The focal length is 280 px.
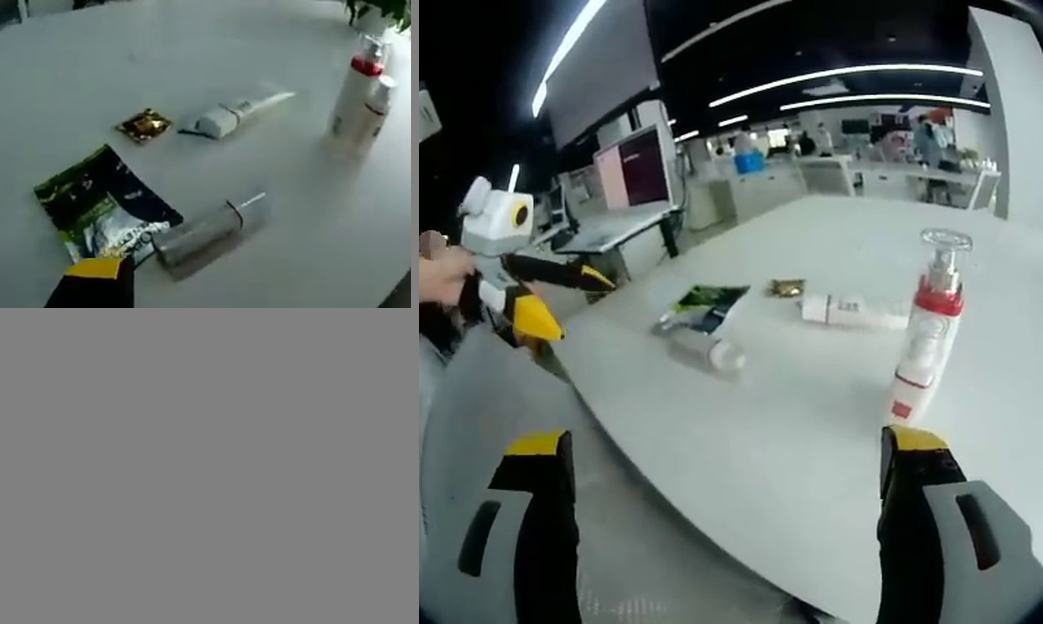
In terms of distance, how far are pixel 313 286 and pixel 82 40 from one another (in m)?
0.740

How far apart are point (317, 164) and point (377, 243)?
13.3 centimetres

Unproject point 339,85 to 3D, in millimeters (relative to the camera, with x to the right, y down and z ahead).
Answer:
(273, -144, 519)

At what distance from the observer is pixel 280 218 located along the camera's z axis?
0.284 meters

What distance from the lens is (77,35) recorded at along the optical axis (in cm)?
68.6

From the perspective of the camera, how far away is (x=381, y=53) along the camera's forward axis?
0.280 metres

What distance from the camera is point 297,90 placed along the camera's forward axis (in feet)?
1.602

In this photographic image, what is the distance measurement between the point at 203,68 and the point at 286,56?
0.713 feet

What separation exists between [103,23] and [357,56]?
752mm

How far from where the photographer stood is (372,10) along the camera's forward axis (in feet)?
2.620

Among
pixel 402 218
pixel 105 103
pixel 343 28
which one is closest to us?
pixel 402 218

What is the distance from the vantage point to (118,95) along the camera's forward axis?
17.82 inches

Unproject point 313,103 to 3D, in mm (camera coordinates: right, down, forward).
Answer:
(186, -89, 456)

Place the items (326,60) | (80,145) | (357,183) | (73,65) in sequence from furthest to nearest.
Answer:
(326,60) > (73,65) > (80,145) > (357,183)

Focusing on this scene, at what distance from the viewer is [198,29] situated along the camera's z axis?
72.2 cm

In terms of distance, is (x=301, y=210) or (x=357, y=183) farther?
(x=357, y=183)

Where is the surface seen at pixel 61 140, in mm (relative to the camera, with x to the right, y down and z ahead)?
(-212, -15, 367)

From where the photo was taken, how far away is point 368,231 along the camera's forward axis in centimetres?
26.4

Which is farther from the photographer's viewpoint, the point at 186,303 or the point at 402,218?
the point at 402,218

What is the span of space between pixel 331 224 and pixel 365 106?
16.0 centimetres

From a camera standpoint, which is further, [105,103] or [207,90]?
[207,90]

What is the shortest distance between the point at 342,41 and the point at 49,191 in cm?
87.4

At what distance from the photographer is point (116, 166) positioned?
1.088ft
